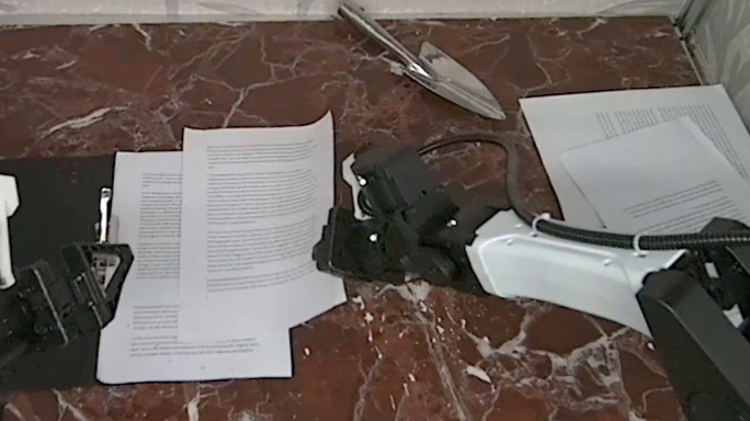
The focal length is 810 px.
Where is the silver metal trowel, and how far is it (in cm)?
(425, 64), 117.7 cm
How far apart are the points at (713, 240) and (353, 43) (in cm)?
73.7
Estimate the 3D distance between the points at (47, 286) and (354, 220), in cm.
36.0
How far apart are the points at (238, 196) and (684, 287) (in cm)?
61.5
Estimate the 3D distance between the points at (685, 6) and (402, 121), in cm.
51.2
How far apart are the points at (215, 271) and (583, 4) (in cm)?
73.2
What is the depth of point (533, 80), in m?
1.182
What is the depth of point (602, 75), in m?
1.186
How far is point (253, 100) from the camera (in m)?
1.148
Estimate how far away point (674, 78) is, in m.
1.175
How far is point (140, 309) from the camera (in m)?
0.937
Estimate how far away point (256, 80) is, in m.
1.169
